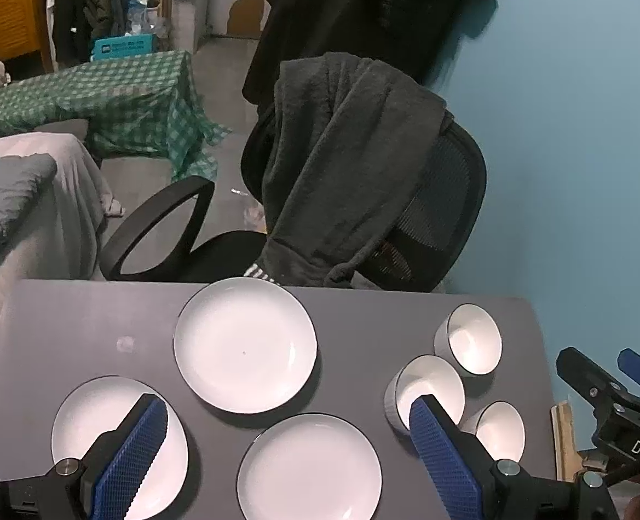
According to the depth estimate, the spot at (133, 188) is 1.279 m from the camera.
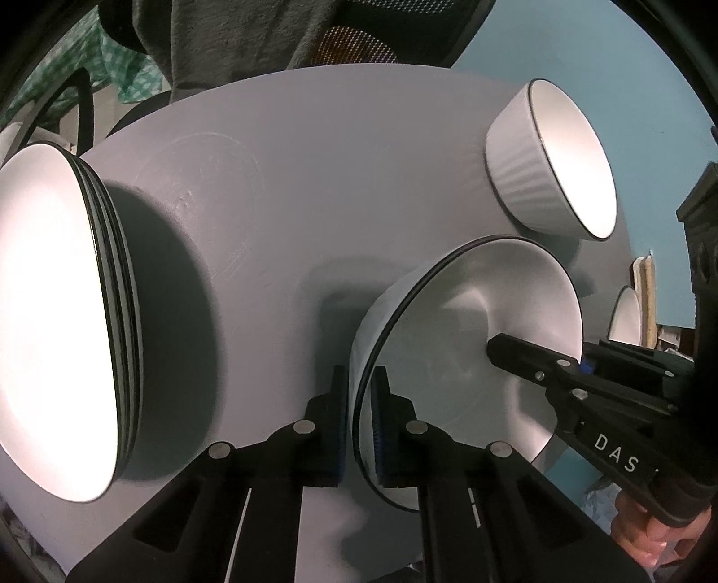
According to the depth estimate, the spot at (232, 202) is 0.111 m from the camera.
